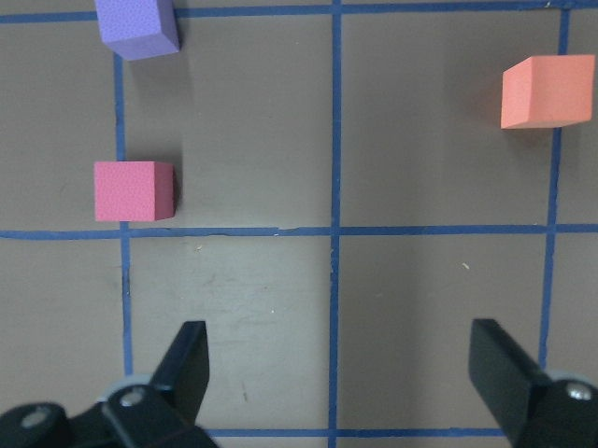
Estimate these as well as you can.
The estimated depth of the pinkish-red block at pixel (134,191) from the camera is 0.437 metres.
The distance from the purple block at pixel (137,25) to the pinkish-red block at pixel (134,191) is 0.158 metres.
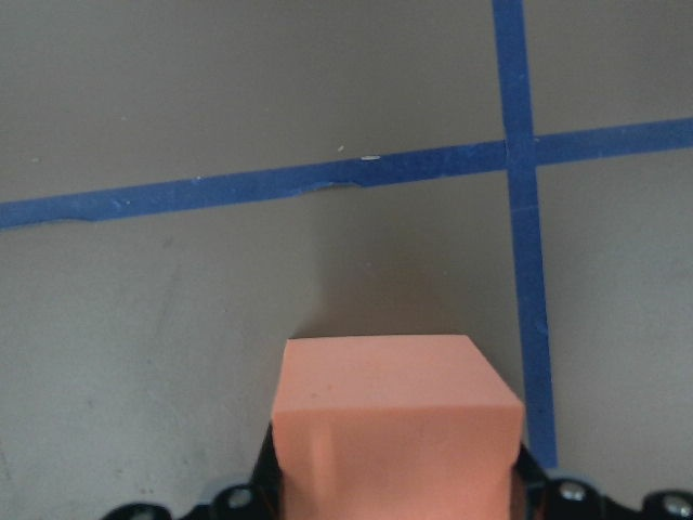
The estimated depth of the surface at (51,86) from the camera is 0.161 metres.
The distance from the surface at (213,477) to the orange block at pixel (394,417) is 0.096 metres.
